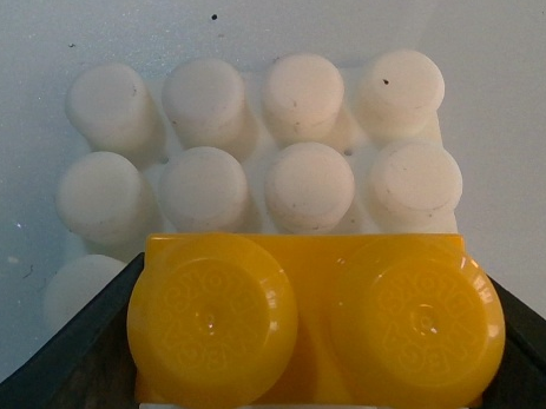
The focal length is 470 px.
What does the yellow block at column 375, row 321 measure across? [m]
Roughly 0.028 metres.
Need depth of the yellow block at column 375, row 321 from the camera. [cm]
The yellow block at column 375, row 321 sits about 6.9 centimetres away.
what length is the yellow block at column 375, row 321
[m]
Best guess, 0.057 metres.
